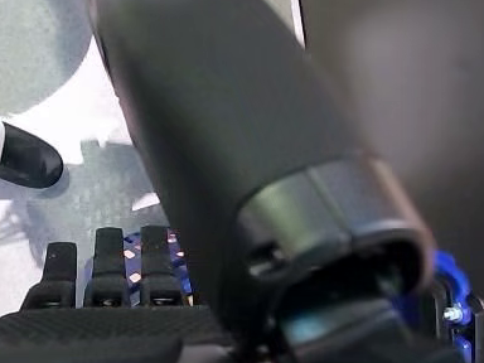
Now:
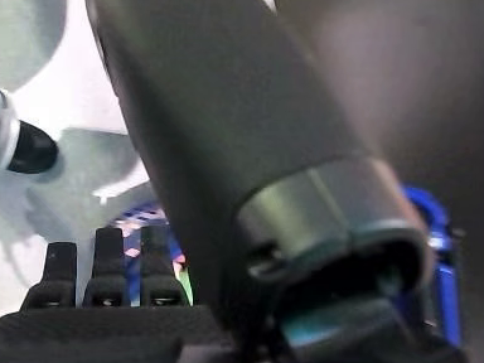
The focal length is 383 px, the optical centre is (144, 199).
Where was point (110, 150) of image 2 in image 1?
[117, 170]
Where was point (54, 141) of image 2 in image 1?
[62, 157]
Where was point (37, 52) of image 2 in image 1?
[54, 65]
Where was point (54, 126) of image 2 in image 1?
[63, 141]
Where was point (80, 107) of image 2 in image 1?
[91, 124]
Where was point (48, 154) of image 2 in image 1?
[53, 169]
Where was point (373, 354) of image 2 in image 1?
on the gripper
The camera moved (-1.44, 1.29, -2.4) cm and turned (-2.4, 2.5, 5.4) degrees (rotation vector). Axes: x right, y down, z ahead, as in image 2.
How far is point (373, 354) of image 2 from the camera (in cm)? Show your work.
In image 1: it moves with the camera, so can't triangulate
Depth by eye ~ 5.1 cm
